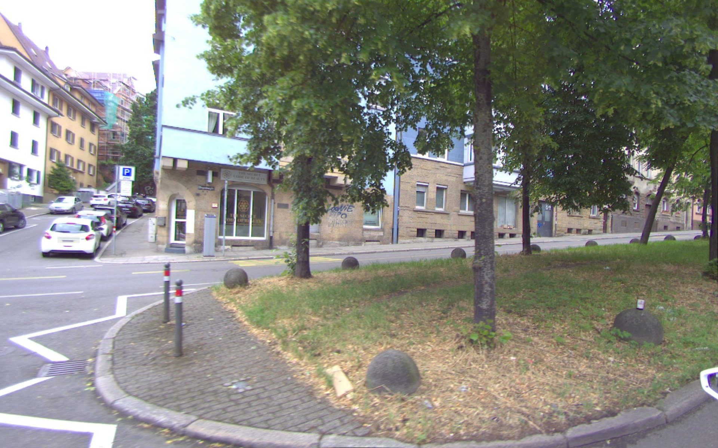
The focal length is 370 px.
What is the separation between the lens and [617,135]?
7.76m

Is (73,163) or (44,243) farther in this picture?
(73,163)

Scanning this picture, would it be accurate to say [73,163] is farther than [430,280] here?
Yes

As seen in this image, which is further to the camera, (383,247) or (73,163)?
(73,163)

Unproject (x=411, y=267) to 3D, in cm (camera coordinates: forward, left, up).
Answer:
(926, -125, -99)

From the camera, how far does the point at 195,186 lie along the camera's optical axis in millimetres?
16298

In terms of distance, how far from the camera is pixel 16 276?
10.0 metres

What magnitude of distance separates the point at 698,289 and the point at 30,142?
5465 cm

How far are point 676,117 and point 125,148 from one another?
198 ft

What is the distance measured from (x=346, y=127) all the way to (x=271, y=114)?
85cm

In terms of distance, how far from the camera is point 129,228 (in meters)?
24.9

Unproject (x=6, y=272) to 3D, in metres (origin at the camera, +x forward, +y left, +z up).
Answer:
(10.99, 10.61, -1.32)

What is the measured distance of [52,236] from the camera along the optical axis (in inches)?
557

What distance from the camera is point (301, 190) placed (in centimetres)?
620

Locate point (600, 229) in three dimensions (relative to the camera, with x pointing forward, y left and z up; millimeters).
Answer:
(34623, -22408, -241)

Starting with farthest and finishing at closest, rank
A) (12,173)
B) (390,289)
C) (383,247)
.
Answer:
(12,173), (383,247), (390,289)

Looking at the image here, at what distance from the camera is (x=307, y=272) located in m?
9.83

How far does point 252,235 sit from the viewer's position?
59.0ft

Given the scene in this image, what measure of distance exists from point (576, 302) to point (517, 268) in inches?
131

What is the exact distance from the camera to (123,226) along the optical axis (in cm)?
2609

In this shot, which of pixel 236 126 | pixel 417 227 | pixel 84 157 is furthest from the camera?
pixel 84 157

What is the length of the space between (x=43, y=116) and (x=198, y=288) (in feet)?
162

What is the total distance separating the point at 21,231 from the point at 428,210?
23467mm
